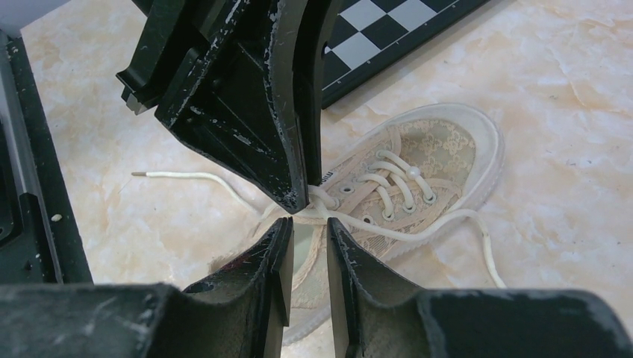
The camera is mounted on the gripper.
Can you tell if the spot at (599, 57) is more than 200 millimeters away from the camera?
yes

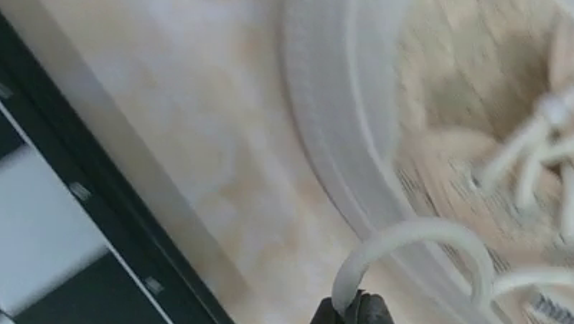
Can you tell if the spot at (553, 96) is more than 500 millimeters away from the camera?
no

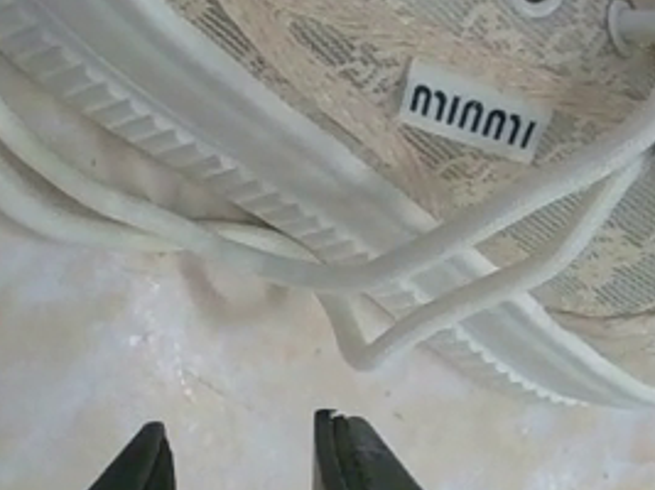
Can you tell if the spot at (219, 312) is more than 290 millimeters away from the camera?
no

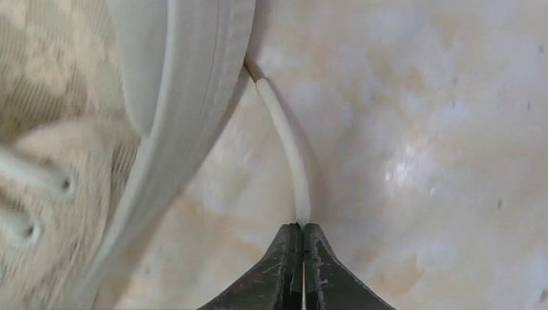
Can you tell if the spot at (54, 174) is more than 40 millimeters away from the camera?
yes

